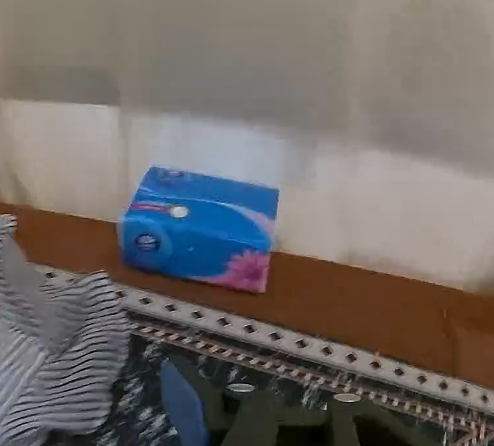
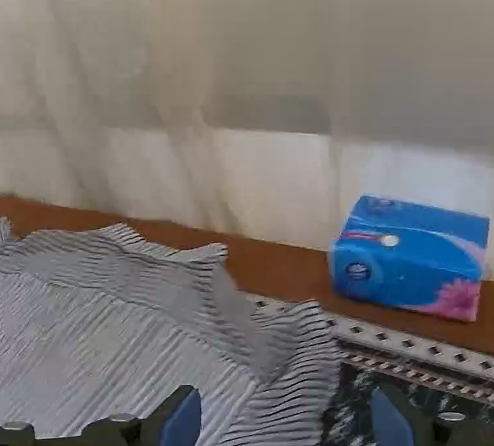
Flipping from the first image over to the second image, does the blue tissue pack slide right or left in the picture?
right
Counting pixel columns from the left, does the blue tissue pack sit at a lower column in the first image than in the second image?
yes
